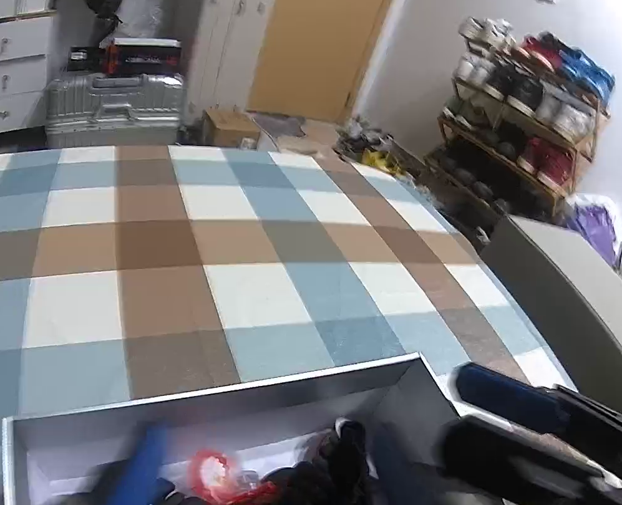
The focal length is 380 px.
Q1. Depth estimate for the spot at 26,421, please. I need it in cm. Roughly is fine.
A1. Around 9 cm.

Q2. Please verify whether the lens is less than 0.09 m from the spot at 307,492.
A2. No.

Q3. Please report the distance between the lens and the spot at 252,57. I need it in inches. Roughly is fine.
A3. Around 56 in.

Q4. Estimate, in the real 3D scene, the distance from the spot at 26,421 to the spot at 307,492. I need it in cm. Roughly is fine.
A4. Around 11 cm.

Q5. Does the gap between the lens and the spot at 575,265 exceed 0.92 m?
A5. No.

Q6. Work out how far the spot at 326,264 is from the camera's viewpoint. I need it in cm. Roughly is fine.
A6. Around 33 cm.

